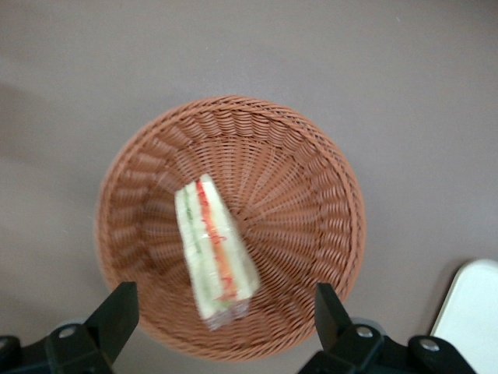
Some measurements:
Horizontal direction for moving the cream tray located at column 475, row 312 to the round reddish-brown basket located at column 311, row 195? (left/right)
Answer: left
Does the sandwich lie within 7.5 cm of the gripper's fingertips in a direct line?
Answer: nope
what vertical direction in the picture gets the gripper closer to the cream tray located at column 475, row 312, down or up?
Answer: down
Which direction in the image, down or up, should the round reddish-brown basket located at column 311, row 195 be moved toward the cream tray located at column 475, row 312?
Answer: down
